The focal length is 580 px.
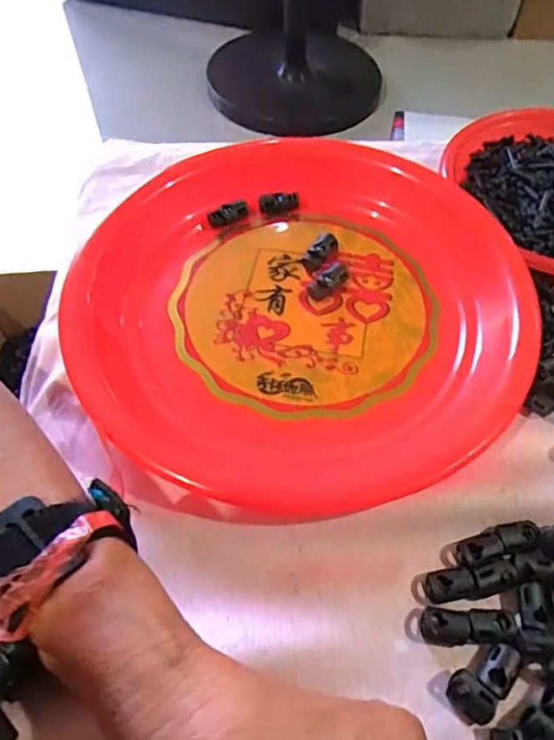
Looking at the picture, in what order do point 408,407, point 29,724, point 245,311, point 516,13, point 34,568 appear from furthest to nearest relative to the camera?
point 516,13 > point 245,311 > point 408,407 > point 29,724 > point 34,568

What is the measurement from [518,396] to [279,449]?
12.6 centimetres

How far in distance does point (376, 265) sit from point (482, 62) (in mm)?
1374

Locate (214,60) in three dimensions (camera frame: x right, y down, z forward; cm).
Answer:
(-14.7, -74.9, 141.5)

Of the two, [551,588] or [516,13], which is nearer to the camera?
[551,588]

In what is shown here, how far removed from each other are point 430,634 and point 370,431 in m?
0.101

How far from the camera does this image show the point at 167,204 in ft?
1.242

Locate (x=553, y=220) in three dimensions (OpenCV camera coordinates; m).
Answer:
(0.180, -0.097, 0.362)

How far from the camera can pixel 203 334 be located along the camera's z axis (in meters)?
0.333

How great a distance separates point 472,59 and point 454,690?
159.0 centimetres

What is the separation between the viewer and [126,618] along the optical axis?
0.193 m

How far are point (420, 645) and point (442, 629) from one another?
0.012 metres

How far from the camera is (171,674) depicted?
0.181 meters

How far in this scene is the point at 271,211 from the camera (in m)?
0.389

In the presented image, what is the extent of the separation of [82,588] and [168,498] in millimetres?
84

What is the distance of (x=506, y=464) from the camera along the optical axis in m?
0.288

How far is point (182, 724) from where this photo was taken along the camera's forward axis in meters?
0.169

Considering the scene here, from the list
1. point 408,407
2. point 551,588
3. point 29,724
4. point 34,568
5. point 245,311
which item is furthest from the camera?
point 245,311

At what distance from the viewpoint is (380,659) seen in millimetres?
242

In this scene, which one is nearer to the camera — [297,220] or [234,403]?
[234,403]

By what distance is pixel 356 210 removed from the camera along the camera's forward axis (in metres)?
0.393

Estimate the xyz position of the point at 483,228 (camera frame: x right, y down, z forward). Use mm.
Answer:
(130, -89, 353)

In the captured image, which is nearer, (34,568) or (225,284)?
(34,568)
